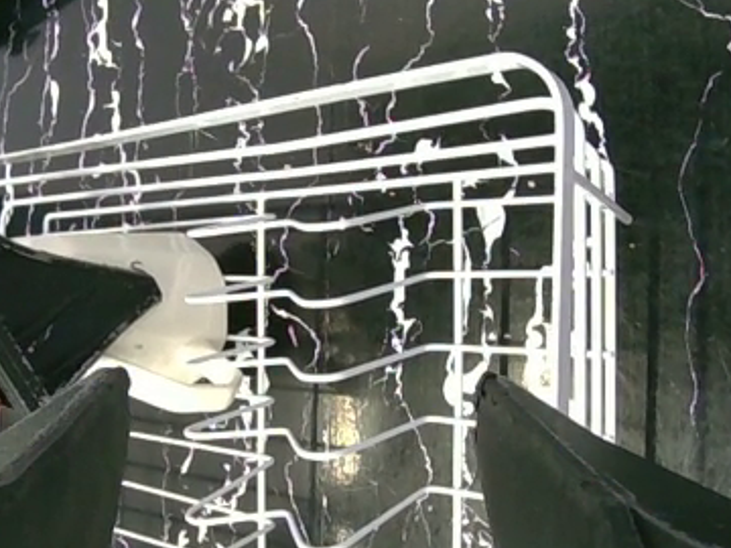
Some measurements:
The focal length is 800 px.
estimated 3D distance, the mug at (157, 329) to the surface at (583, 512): 290 millimeters
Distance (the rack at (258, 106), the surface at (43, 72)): 345 millimeters
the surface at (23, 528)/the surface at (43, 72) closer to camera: The surface at (23, 528)
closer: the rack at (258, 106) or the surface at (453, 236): The rack at (258, 106)
